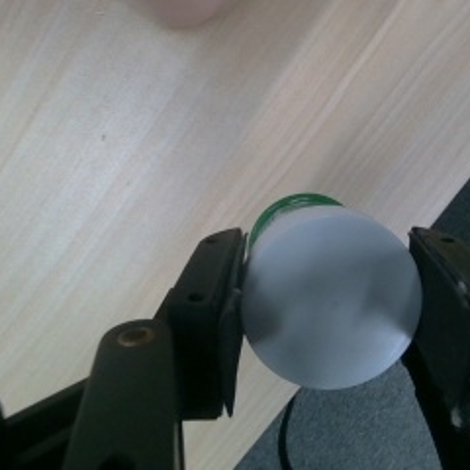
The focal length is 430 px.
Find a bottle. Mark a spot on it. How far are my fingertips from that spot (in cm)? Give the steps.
Where the fingertips would meet: at (324, 259), depth ~ 11.2 cm
Bottle: at (329, 308), depth ~ 9.1 cm
Ahead = object depth - fingertip depth = 9.1 - 11.2 = -2.1 cm
Right of the fingertips ~ -0.1 cm
Down from the fingertips ~ 0.9 cm
Total distance = sqrt(ahead**2 + right**2 + down**2) = sqrt((-2.1)**2 + (-0.1)**2 + 0.9**2) = 2.3 cm
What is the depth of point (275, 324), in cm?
9.2
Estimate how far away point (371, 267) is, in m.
0.091
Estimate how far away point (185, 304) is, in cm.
7.4
